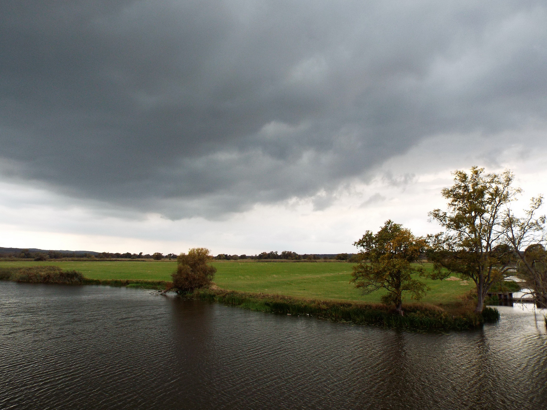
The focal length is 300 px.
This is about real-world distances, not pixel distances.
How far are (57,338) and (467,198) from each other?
5021 cm

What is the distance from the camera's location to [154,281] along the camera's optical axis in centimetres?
7694

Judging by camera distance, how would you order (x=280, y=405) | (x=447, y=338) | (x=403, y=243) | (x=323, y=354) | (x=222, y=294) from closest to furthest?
(x=280, y=405)
(x=323, y=354)
(x=447, y=338)
(x=403, y=243)
(x=222, y=294)

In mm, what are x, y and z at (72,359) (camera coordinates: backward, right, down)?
(-23703, -16089, 12352)

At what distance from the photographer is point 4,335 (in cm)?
3020

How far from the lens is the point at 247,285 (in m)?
68.6

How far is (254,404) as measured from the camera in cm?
1709

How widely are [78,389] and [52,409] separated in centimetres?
247

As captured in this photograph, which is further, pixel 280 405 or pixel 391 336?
pixel 391 336

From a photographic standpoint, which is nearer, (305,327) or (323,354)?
(323,354)

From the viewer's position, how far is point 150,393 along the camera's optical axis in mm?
18188

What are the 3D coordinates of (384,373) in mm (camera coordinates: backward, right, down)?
(-21766, 8189, 12402)

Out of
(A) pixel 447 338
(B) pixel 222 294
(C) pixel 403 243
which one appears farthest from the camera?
(B) pixel 222 294

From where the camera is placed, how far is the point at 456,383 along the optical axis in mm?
20219

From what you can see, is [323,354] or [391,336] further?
[391,336]

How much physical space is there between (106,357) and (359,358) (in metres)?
21.0

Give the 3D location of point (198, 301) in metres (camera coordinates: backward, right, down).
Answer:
(-55.38, -14.02, 18.07)

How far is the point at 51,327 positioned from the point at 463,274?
169ft

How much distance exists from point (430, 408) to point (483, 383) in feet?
20.8

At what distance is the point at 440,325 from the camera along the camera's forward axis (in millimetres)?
36031

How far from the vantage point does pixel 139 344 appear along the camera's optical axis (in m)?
28.0

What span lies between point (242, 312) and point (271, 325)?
31.9ft

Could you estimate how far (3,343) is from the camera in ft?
89.8
